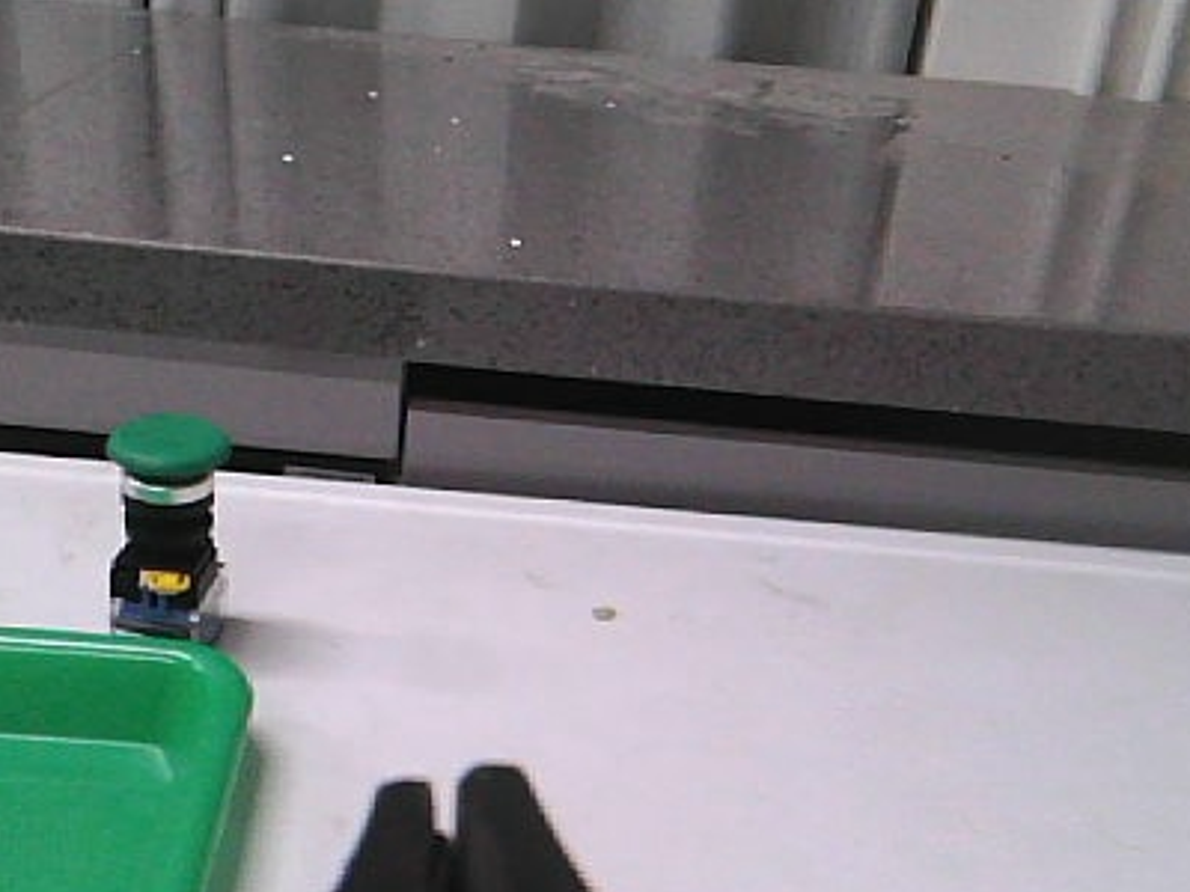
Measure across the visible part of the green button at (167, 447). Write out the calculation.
Physical size: about 3.8 cm
Edges: (108, 447), (230, 447)
Size in the image = 230 - 108 = 122 px
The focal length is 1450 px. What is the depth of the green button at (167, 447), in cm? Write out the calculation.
Depth = focal length * physical size / size in the image = 1450 * 3.8 / 122 = 45.2 cm
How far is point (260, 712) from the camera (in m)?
0.470
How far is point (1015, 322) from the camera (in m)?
0.580
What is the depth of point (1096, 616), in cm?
56.7
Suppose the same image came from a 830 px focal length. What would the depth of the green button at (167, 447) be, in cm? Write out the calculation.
Depth = focal length * physical size / size in the image = 830 * 3.8 / 122 = 25.9 cm
